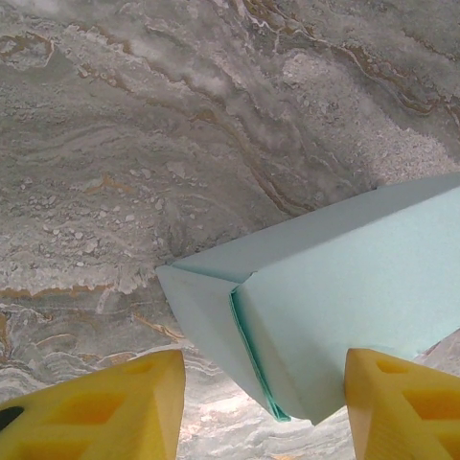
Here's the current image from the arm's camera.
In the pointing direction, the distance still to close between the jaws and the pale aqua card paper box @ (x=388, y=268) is 3cm.
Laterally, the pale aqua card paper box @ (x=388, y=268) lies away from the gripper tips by 4cm right.
